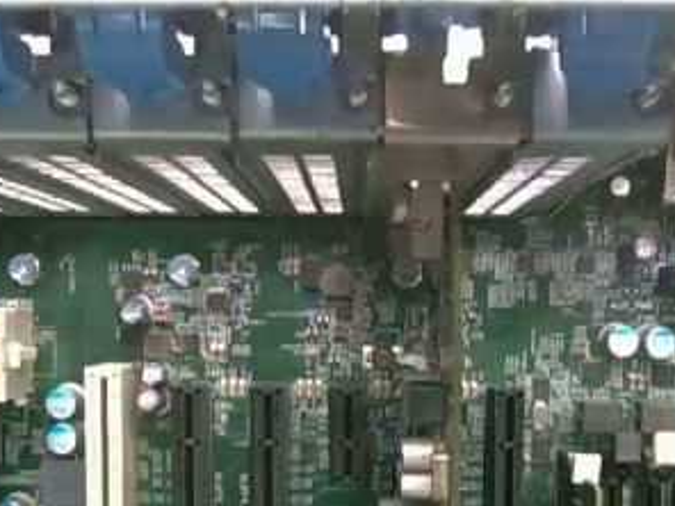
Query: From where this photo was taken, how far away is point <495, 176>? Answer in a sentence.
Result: Point <495, 176> appears at a camera distance of 0.161 m.
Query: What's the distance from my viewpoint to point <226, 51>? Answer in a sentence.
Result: The distance between the lens and point <226, 51> is 0.129 m.
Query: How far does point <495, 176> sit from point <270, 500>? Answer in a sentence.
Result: Point <270, 500> and point <495, 176> are 0.116 m apart.
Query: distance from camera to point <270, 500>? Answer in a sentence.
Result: From the lens, point <270, 500> is about 0.233 m away.
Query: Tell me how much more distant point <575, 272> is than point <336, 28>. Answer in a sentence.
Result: With point <336, 28> set to zero depth, point <575, 272> sits at 0.109 m.
